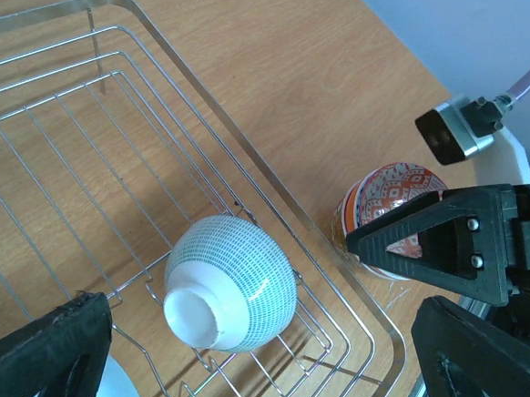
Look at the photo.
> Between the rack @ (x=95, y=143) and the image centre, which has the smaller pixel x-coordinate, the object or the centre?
the object
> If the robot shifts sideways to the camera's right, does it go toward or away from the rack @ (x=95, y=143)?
away from
